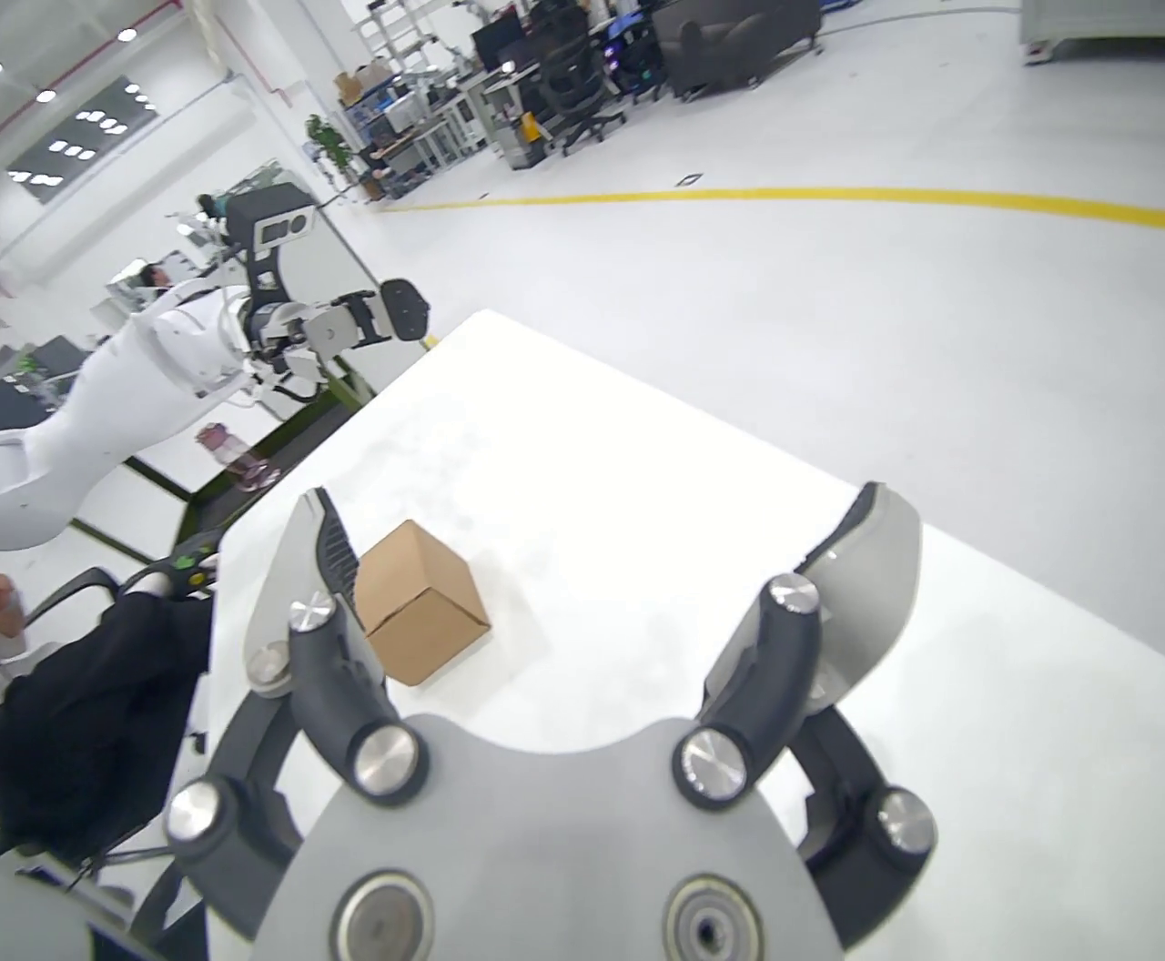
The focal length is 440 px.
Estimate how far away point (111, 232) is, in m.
4.24
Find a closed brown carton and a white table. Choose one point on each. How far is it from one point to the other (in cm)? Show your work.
Closed brown carton: at (420, 595), depth ≈ 31.0 cm
White table: at (1000, 684), depth ≈ 19.7 cm
Difference in the image plane ≈ 32.8 cm
Depth difference = 31.0 - 19.7 = 11.3 cm
Total distance = √(difference in the image plane² + depth difference²) = √(32.8² + 11.3²) = 34.7 cm
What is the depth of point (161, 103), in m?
4.34
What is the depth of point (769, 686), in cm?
6.8
